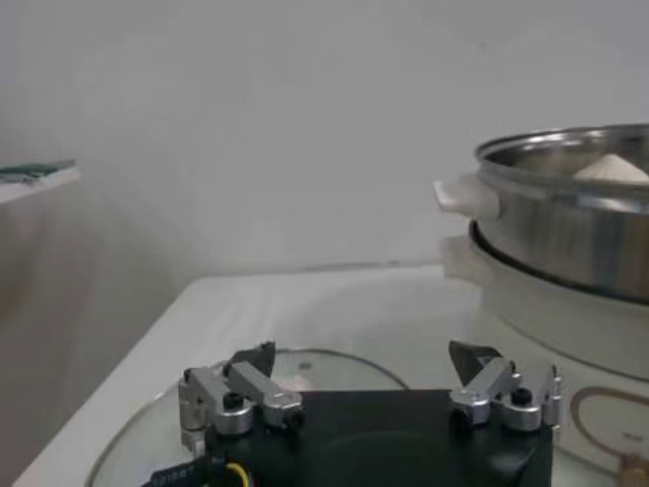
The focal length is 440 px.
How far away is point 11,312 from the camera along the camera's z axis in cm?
81.0

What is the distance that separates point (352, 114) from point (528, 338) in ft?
1.402

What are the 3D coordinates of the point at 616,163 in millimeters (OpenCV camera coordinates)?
(279, -76, 402)

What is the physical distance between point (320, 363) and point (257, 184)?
0.327 meters

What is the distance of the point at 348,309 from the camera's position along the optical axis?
0.589m

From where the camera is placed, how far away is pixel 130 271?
2.492 ft

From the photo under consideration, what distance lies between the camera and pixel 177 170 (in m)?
0.690

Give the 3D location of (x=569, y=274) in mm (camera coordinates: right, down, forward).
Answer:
(157, 20, 271)

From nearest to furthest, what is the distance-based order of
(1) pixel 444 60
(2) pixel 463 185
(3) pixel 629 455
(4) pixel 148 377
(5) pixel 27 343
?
(3) pixel 629 455 → (2) pixel 463 185 → (4) pixel 148 377 → (1) pixel 444 60 → (5) pixel 27 343

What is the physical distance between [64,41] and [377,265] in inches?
22.51

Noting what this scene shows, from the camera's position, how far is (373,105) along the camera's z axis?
2.063 ft

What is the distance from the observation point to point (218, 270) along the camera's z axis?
0.742 metres

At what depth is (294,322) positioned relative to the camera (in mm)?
568

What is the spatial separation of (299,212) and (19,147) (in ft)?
1.495

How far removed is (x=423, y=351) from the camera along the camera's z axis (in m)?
0.481

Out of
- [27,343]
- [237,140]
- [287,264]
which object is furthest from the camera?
[27,343]

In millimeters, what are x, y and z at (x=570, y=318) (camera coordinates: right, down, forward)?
(162, 49, 277)

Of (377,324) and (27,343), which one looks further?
(27,343)

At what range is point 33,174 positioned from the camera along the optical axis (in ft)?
1.679

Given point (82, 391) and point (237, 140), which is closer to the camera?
point (237, 140)

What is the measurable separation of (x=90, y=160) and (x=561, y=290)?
693mm

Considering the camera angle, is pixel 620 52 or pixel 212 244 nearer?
pixel 620 52

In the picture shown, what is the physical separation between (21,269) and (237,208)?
41.3 centimetres
